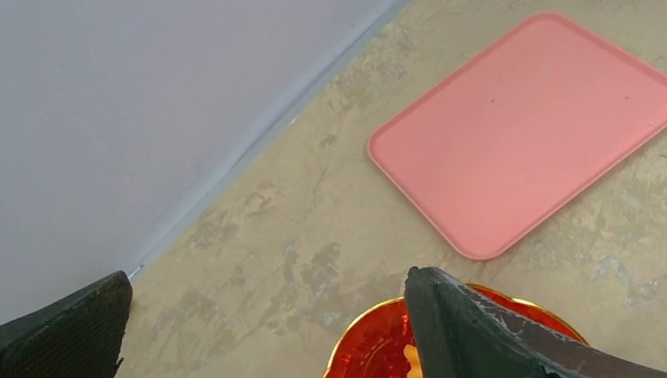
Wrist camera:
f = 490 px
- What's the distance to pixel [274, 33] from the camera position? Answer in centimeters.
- 64.2 cm
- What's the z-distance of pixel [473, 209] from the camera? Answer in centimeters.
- 56.0 cm
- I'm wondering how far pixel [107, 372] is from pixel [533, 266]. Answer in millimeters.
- 475 mm
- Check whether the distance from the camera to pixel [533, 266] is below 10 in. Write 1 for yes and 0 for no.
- 0
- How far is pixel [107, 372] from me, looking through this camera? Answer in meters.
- 0.122 m
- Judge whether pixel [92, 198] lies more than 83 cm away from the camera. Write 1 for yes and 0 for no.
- 0
